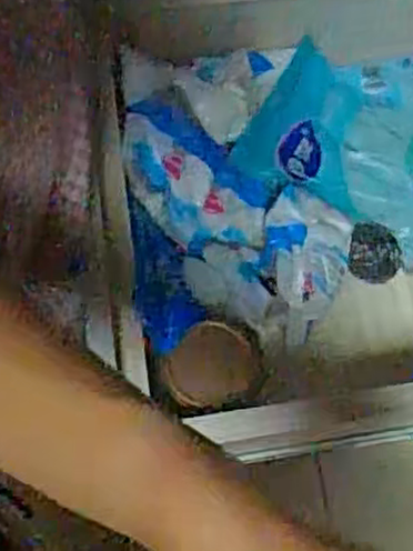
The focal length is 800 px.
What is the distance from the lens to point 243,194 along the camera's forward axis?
2.301 ft

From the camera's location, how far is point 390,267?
2.265 ft

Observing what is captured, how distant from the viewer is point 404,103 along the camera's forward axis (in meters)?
0.75

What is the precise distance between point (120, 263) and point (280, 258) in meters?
0.15

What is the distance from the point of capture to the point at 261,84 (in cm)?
70.1

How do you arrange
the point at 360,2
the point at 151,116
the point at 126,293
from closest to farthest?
1. the point at 126,293
2. the point at 151,116
3. the point at 360,2

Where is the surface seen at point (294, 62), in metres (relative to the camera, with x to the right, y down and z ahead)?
(0.080, -0.194, 0.715)

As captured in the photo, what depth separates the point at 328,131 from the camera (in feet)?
2.35

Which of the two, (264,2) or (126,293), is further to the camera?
(264,2)

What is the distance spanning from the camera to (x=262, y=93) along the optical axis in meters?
0.70

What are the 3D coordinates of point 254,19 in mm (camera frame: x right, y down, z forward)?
(43, -231, 708)

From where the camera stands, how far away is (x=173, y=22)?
28.37 inches

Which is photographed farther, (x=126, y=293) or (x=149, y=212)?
(x=149, y=212)

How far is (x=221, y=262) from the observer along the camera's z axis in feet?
2.17

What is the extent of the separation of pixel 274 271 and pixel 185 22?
0.25m

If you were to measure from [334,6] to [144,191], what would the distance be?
250 millimetres

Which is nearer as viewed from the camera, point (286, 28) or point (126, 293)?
point (126, 293)

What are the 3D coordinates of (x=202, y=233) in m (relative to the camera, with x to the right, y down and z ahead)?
(-0.003, -0.036, 0.681)

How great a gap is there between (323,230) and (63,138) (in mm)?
258

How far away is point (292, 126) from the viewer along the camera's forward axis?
71.0 centimetres

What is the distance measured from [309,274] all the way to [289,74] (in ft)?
0.63

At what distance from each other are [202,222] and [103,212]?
16.2 cm

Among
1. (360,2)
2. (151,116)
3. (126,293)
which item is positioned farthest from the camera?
(360,2)
